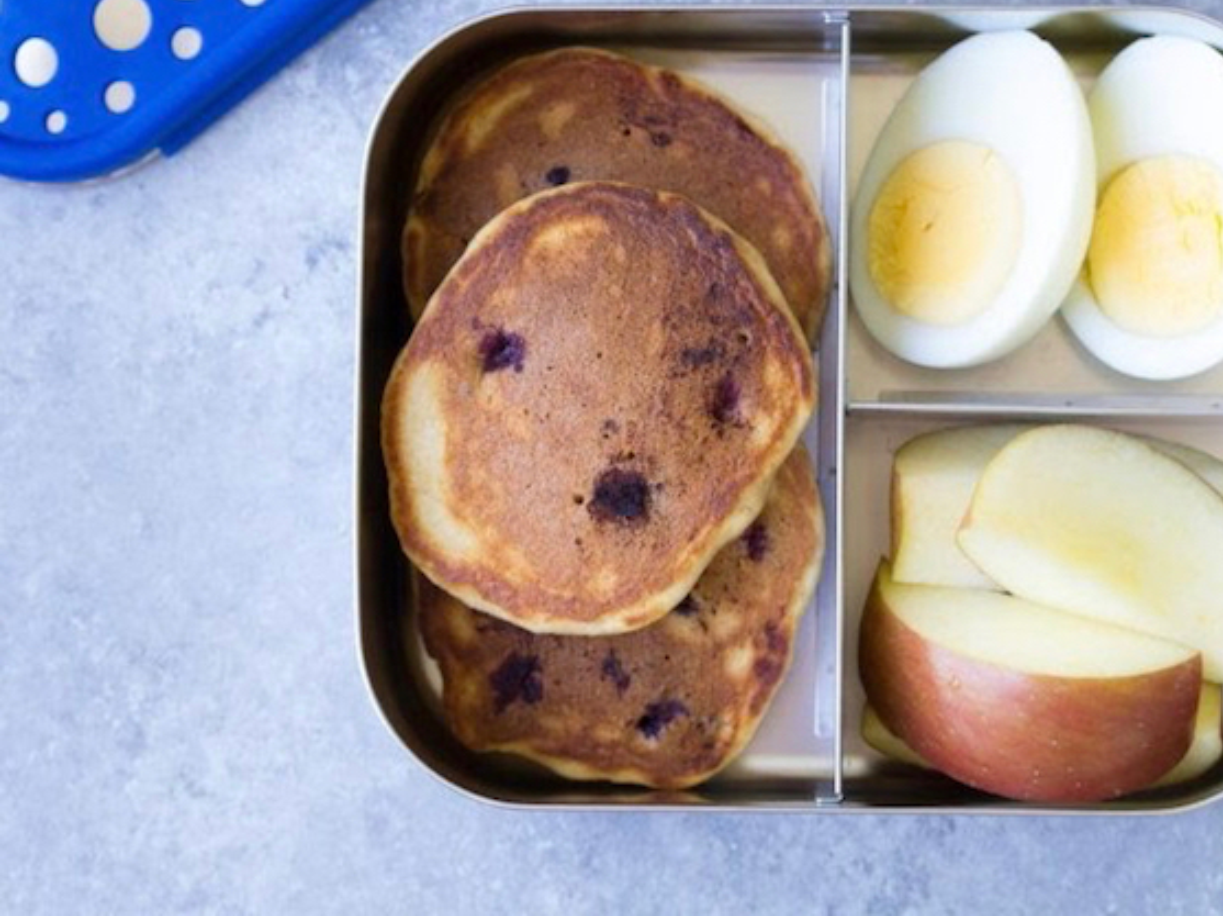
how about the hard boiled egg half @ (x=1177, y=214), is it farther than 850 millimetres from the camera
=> Nope
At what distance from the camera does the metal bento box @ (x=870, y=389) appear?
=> About 41.3 centimetres
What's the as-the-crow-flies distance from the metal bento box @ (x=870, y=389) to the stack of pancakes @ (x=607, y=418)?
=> About 5.5 centimetres
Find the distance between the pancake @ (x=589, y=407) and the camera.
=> About 38.3 centimetres
